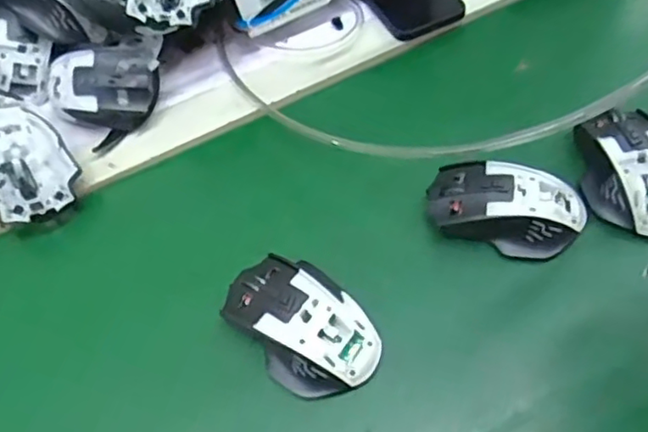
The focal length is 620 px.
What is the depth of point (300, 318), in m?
0.413
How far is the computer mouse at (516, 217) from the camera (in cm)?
47.5
